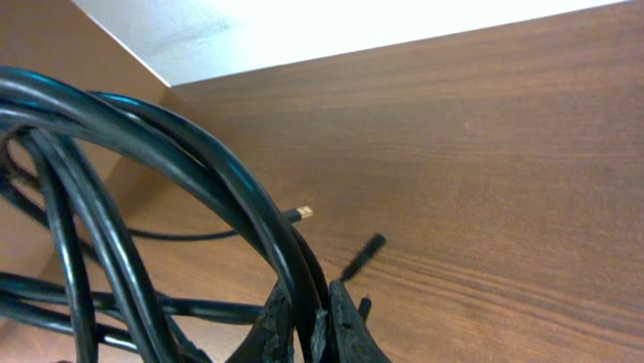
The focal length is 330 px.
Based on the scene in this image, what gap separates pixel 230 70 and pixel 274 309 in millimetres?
849

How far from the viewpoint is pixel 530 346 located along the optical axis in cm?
28.2

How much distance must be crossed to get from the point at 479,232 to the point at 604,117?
0.605 ft

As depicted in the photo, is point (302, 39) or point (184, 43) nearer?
point (302, 39)

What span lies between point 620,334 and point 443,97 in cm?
32.8

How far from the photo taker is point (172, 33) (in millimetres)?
792

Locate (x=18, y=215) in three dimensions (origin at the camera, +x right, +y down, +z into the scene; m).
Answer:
(-0.701, 0.082, 0.754)

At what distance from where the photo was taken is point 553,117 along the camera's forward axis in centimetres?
37.8

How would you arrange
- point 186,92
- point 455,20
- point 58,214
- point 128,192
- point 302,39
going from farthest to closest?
1. point 186,92
2. point 128,192
3. point 302,39
4. point 455,20
5. point 58,214

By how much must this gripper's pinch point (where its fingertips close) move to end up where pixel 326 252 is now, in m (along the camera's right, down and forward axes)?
(0.010, 0.060, 0.335)

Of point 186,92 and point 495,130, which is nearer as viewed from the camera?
point 495,130

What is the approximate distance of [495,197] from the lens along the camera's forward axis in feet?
1.190

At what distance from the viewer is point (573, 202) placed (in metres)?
0.323

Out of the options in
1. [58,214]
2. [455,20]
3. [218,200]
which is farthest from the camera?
[455,20]

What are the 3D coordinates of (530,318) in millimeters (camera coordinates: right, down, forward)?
(190, 124, 291)

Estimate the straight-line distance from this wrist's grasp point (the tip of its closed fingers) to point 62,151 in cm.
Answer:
8.7

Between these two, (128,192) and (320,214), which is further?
(128,192)

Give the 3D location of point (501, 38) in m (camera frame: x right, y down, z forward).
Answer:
(0.268, -0.208, 0.477)

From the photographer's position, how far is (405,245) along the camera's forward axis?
384mm

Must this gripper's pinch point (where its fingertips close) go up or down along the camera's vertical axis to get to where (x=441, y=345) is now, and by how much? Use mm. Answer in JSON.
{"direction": "down", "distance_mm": 125}

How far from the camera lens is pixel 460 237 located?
358mm

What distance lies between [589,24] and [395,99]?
0.259m

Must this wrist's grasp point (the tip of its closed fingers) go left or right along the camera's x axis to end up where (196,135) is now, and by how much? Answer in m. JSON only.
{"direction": "left", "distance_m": 0.032}

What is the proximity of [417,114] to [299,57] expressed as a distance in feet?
1.126

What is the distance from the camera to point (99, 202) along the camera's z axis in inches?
3.72

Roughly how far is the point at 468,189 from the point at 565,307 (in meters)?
0.147

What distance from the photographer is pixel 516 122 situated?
397mm
